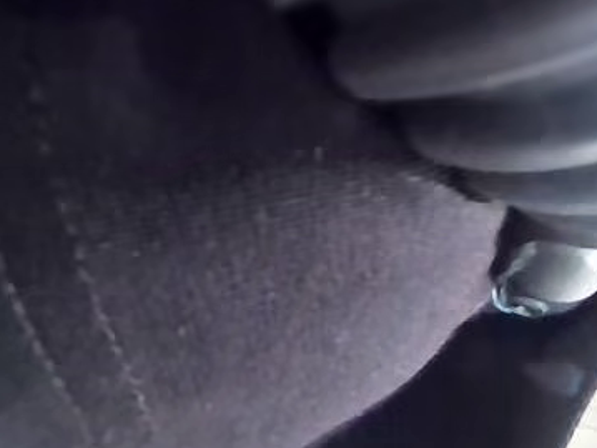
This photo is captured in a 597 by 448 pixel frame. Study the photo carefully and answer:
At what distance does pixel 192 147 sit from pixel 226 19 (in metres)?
0.02

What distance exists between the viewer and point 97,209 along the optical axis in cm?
7.2

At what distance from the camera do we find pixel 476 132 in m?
0.07

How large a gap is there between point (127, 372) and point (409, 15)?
6.2 centimetres

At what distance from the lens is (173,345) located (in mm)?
76

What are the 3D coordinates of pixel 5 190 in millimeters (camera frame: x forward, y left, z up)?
(68, 40, 4)

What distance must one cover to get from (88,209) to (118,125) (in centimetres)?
1.3

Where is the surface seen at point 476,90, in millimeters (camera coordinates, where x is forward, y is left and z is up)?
(70, -24, 18)

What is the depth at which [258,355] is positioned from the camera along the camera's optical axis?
3.15 inches

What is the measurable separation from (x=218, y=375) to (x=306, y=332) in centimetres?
1.5

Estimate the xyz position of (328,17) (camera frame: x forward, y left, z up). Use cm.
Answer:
(7.3, -0.4, 2.9)

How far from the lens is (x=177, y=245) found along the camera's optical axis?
7.6cm

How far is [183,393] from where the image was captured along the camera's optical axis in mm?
75

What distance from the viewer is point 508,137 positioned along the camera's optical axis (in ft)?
0.23

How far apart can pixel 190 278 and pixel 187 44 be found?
0.111 feet

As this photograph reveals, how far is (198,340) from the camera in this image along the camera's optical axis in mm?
77

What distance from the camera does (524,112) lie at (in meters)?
0.07

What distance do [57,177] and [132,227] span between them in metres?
0.01
